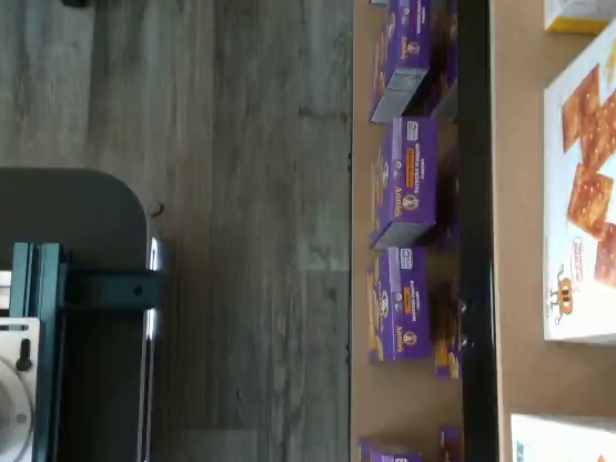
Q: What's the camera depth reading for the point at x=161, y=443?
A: 1010 mm
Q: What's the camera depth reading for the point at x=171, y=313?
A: 1052 mm
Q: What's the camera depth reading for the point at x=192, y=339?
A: 1045 mm
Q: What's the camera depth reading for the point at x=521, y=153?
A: 369 mm
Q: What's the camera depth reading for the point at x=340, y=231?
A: 1097 mm
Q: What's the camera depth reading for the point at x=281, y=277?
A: 1075 mm
